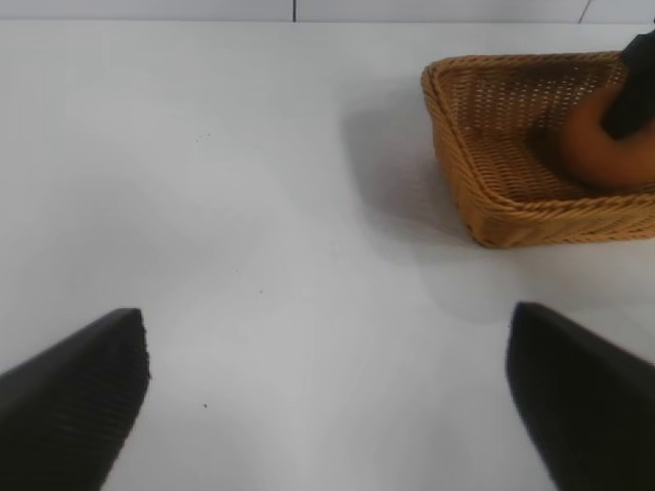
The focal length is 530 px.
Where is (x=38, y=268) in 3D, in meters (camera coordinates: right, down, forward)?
(-0.229, 0.028, 0.413)

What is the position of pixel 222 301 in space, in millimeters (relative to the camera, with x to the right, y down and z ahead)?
(-85, 53, 406)

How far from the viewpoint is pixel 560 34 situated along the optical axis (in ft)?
2.314

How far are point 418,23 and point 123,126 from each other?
15.73 inches

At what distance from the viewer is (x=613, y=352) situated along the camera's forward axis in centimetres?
9.5

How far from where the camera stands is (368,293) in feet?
1.379

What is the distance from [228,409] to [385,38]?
1.631 ft

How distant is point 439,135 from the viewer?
451mm

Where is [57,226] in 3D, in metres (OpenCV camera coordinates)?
(-0.229, -0.004, 0.440)

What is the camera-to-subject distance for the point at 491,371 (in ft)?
1.263

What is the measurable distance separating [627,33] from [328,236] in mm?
556

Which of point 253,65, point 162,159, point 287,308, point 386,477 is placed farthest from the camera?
point 253,65

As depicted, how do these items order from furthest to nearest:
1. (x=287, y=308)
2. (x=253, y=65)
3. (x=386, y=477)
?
1. (x=253, y=65)
2. (x=287, y=308)
3. (x=386, y=477)

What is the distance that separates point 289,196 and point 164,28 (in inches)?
12.35

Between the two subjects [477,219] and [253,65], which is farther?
[253,65]

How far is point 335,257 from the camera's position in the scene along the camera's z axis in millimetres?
441

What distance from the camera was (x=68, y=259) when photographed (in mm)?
420

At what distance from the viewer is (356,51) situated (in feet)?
2.111

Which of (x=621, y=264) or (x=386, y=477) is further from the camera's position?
(x=621, y=264)

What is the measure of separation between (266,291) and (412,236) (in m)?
0.137

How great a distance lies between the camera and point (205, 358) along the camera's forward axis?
37.5cm

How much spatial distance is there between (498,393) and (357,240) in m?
0.164

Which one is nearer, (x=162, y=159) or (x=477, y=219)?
(x=477, y=219)
